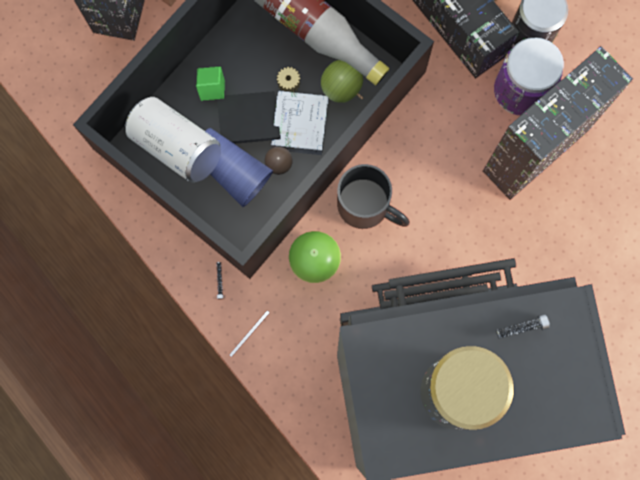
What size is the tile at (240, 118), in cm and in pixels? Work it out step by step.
Physical span ≈ 7.9 cm
Endpoints: (219, 120), (274, 115)
Span in the image = √((274 − 219)² + (120 − 115)²) = 55 px
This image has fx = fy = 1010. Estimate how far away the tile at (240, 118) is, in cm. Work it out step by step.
Distance from the camera = focal length × physical span / span in the image = 1010 × 7.9 / 55 = 145.1 cm
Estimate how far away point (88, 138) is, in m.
1.35
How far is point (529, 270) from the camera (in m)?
1.42
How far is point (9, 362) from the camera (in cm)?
127.6
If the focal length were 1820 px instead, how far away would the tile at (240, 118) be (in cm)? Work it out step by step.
Distance from the camera = focal length × physical span / span in the image = 1820 × 7.9 / 55 = 261.4 cm
